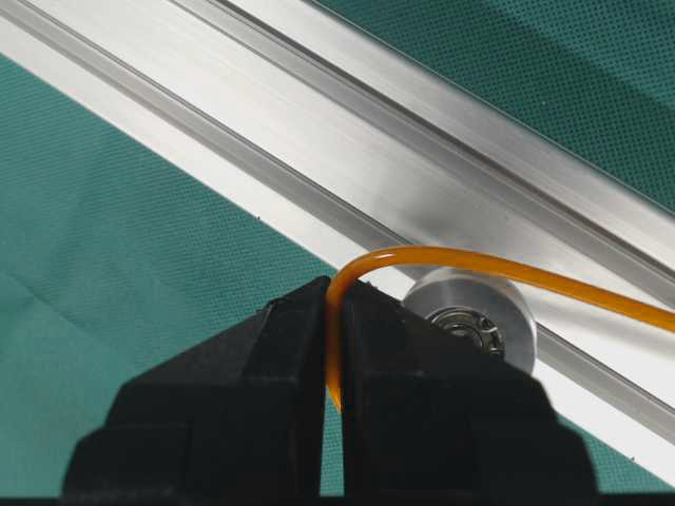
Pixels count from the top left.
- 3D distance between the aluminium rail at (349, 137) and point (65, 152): 0.13 metres
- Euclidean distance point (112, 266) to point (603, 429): 0.19 metres
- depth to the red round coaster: not visible
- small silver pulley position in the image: (471, 311)
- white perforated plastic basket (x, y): white perforated plastic basket not found
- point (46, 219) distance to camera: 0.28 metres
